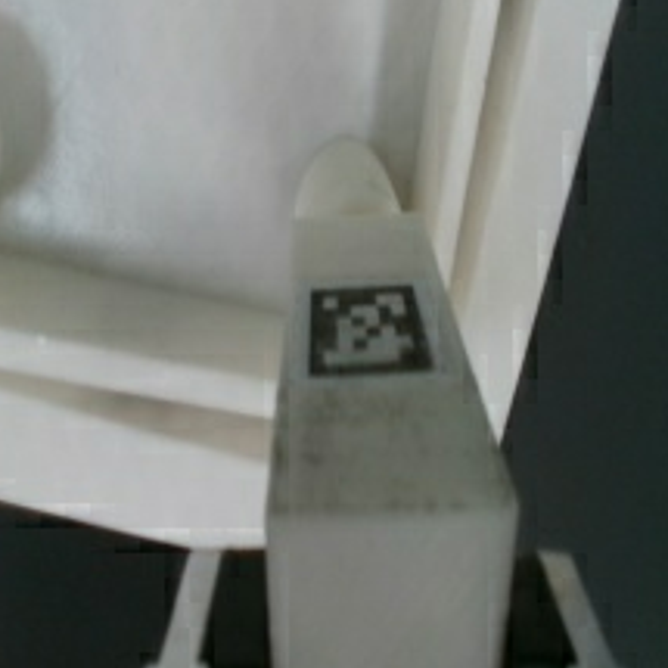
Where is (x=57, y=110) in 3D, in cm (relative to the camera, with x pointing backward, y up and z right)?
(-14.0, 3.5, -7.8)

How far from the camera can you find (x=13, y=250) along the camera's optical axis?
0.149 meters

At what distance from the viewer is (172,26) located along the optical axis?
0.449 ft

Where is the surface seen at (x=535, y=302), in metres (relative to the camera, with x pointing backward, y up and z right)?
(-0.136, 0.005, 0.056)

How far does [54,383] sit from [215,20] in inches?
2.83

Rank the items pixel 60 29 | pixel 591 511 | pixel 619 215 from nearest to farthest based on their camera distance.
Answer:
1. pixel 60 29
2. pixel 619 215
3. pixel 591 511

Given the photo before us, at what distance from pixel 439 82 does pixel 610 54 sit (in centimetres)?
5.8

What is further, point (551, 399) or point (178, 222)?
point (551, 399)

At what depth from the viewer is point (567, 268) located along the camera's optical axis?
0.547 ft

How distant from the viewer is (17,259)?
0.147m

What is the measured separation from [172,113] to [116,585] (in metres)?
0.103

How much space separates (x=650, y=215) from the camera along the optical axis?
164 mm

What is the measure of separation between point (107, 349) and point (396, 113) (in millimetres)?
90

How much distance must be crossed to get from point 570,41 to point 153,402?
12.3 cm

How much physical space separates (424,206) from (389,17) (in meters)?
0.032

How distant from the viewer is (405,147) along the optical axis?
0.493 feet

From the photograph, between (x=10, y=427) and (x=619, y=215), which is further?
(x=619, y=215)

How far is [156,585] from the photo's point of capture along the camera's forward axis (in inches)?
7.30

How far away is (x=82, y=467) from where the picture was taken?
0.459 feet

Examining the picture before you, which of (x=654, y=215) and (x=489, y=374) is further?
(x=654, y=215)

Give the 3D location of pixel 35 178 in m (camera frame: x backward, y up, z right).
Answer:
(-0.144, 0.025, -0.086)

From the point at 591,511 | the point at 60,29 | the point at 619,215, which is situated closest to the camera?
the point at 60,29

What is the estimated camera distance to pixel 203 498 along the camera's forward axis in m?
0.146
